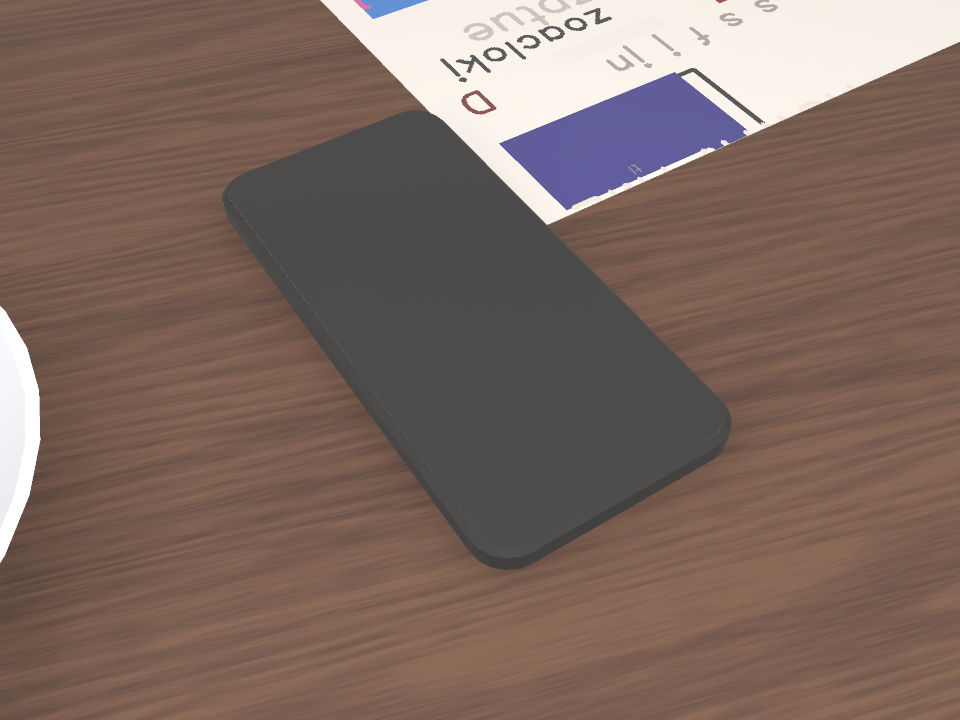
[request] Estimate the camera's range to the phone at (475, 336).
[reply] 27.3 cm
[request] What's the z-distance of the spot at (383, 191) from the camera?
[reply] 30.8 cm
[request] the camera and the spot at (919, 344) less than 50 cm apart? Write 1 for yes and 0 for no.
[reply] 1
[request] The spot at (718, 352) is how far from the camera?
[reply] 28.0 cm
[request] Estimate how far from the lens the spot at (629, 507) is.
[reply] 24.8 cm
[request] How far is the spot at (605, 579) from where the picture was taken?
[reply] 23.9 cm
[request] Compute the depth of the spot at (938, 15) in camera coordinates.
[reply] 37.7 cm
